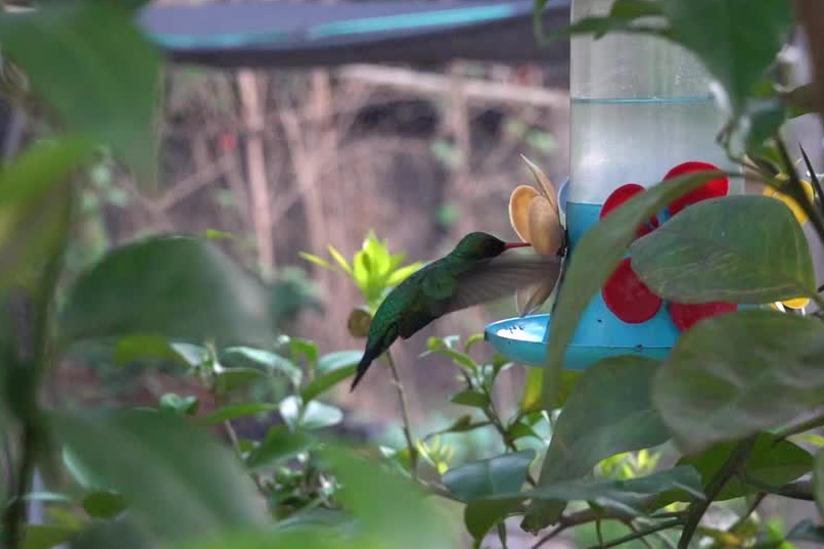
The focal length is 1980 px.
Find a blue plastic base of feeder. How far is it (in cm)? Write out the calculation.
Position in the image: (536, 345)
Edge pixels: (485, 335), (665, 358)
Size in pixels = √((665 − 485)² + (358 − 335)²) = 181 px
Physical size ≈ 9.1 cm
Depth = focal length × physical size ÷ size in pixels = 1980 × 9.1 ÷ 181 = 99.5 cm
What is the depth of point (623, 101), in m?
1.267
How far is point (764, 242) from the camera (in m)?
0.759
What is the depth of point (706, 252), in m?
0.768
